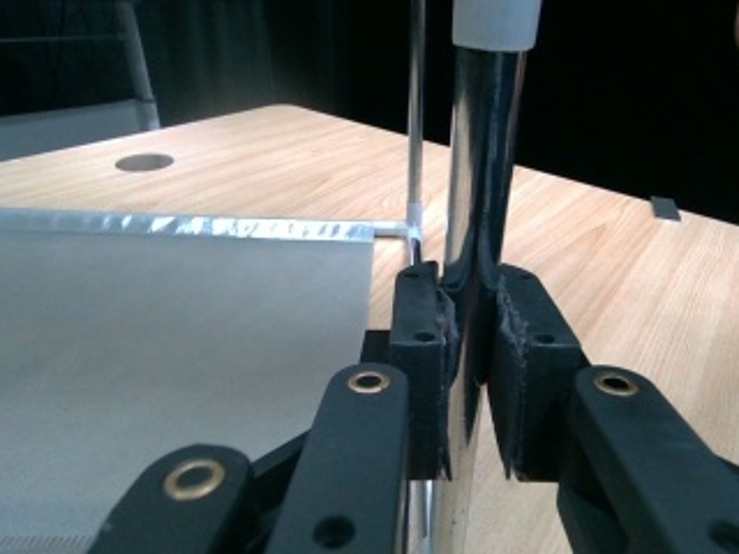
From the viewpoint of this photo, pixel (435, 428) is 8.1 cm away.
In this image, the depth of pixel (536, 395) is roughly 7.6 cm.
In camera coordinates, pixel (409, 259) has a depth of 34.7 cm.
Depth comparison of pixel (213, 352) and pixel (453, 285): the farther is pixel (213, 352).
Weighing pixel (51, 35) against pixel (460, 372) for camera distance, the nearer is pixel (460, 372).
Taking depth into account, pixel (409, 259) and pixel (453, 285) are 25.6 cm apart.
